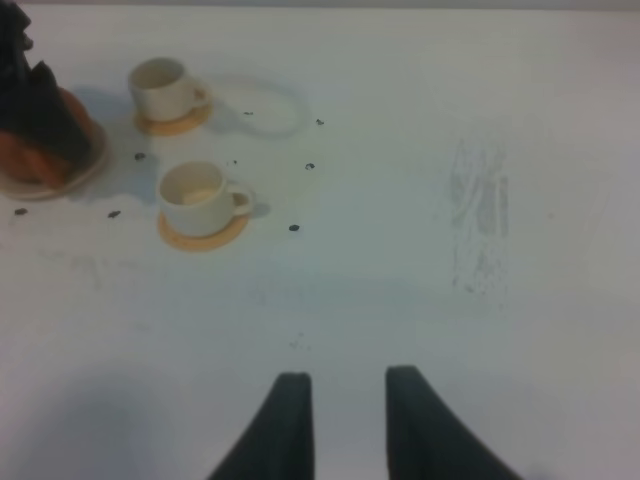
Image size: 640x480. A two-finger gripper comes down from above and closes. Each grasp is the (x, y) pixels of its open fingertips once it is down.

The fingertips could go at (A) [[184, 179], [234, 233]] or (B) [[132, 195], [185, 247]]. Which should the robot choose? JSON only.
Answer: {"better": "A", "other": "slips"}

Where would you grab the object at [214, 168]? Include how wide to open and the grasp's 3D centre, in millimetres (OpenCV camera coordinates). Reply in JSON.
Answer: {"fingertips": [[154, 241], [252, 186]], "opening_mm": 89, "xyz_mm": [-92, -22, 480]}

